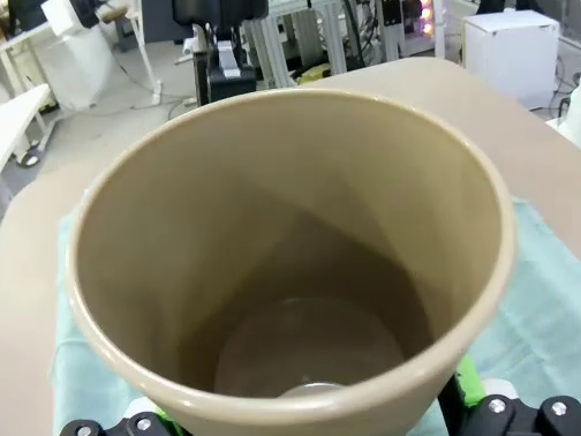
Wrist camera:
Operator: Which of the two, the surface at (558, 158) or the brown tumbler at (295, 263), is further from the camera?
Robot: The surface at (558, 158) is the farther one.
Operator: Find the depth of the surface at (540, 249). (in cm)
Robot: 25.4 cm.
Operator: The surface at (468, 67) — depth? (in cm)
Robot: The camera is 190.9 cm from the surface at (468, 67).
